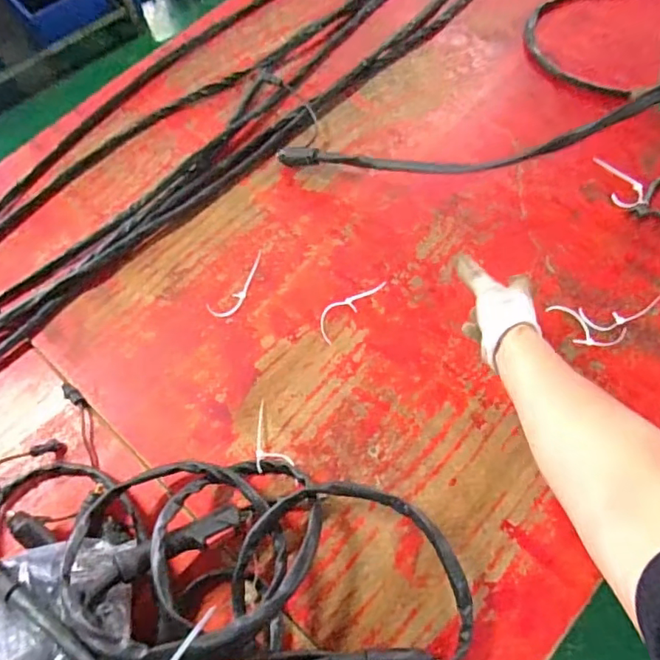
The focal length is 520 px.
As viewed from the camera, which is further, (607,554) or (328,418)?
(328,418)

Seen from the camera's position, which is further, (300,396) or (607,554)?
(300,396)

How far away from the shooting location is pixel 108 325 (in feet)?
2.744

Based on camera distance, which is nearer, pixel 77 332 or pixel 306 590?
pixel 306 590

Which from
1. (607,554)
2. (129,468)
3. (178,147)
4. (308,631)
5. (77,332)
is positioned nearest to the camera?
(607,554)

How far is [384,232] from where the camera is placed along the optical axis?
87.8 cm

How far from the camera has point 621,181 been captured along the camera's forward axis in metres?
0.905

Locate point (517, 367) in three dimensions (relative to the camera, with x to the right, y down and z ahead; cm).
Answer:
(19.2, 3.8, 53.3)

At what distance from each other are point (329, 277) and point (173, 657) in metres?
0.553

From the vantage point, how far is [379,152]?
96.1 cm

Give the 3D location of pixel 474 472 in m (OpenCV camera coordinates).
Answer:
(0.200, 0.198, 0.718)

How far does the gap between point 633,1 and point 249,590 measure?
4.259 ft

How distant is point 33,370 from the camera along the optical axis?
804 mm

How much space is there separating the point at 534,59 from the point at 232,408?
2.925 feet

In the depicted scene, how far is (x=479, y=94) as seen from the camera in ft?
3.301

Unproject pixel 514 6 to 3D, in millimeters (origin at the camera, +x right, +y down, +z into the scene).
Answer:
(422, -741, 1203)

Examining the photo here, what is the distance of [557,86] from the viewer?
100.3 centimetres

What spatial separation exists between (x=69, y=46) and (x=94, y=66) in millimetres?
120

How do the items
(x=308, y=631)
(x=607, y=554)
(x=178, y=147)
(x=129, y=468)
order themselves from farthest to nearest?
(x=178, y=147)
(x=129, y=468)
(x=308, y=631)
(x=607, y=554)

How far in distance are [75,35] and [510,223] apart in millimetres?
2137

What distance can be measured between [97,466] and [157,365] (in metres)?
0.167

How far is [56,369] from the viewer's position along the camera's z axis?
0.803m

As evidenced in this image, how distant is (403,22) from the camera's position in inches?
43.63
